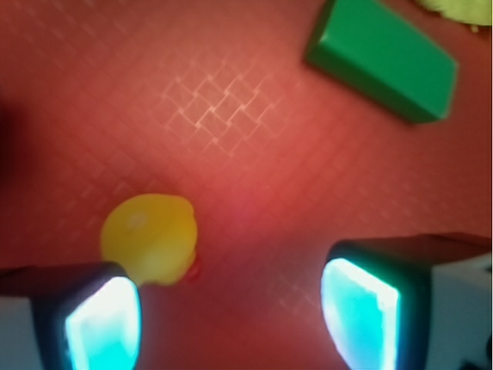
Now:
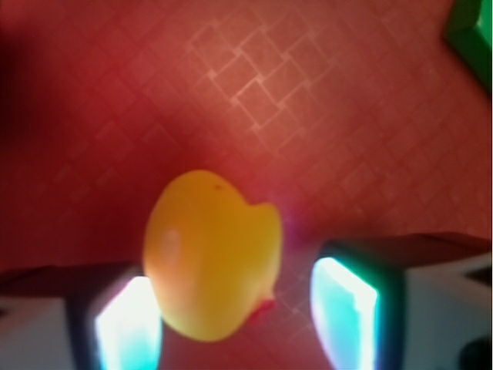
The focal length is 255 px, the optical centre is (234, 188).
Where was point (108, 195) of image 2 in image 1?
[89, 204]
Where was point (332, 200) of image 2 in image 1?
[246, 183]
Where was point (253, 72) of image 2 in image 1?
[175, 107]
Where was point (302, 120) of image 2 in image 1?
[214, 133]
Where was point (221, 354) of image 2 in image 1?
[190, 314]
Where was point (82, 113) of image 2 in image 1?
[65, 150]
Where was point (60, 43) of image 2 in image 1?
[44, 106]
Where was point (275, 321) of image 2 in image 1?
[226, 281]
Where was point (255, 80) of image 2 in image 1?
[177, 112]
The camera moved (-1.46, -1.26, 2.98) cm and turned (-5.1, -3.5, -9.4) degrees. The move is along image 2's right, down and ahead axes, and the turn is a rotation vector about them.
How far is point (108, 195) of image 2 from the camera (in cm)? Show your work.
In image 1: (89, 204)
Lens distortion: small
With the camera's turn undone = (89, 204) rotated by (5.1, 3.5, 9.4) degrees = (110, 159)
Disparity in y = 159 - 195 = -36 px
Pixels from centre = 159 - 188 = -29 px
Depth = (focal length · move down - pixels from centre · move ahead) / disparity = (255 · (-1.26) - (-29) · 2.98) / (-36) = (-321.3 - (-86.42)) / (-36) = -234.88 / (-36) = 6.5 cm
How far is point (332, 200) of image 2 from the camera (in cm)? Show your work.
In image 1: (246, 183)
Lens distortion: small
With the camera's turn undone = (246, 183) rotated by (5.1, 3.5, 9.4) degrees = (264, 164)
Disparity in x = 264 - 332 = -68 px
Pixels from centre = 264 - 234 = 30 px
Depth = (focal length · move right - pixels from centre · move ahead) / disparity = (255 · (-1.46) - 30 · 2.98) / (-68) = (-372.3 - 89.4) / (-68) = -461.7 / (-68) = 6.8 cm
